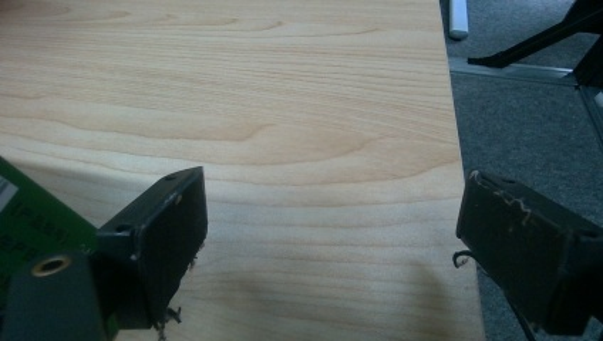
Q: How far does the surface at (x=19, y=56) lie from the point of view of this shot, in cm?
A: 20
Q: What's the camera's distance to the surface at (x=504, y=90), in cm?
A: 105
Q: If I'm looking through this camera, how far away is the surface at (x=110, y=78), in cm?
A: 18
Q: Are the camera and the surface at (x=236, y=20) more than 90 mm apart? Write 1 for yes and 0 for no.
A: 1
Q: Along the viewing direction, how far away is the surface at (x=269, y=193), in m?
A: 0.13
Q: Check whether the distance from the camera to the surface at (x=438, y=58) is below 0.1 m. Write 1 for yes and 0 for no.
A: 0
